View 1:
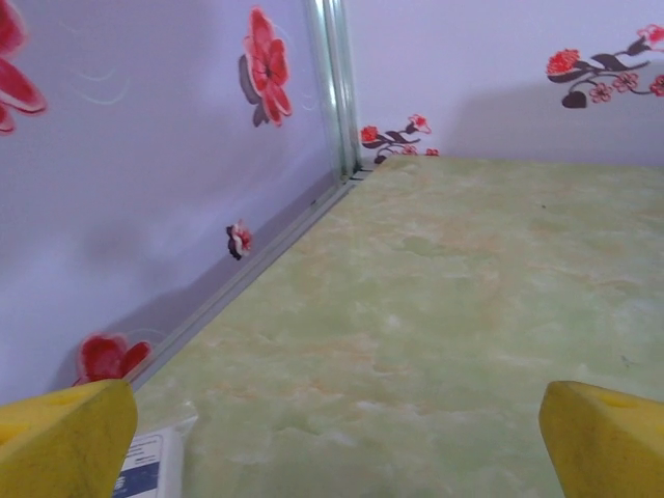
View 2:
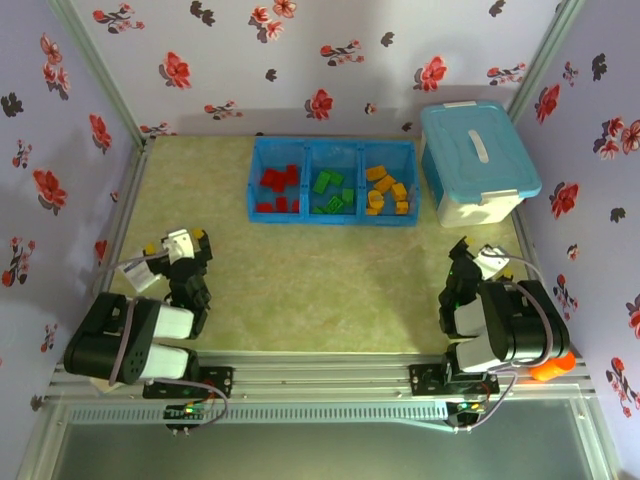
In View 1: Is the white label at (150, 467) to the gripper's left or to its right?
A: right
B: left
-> B
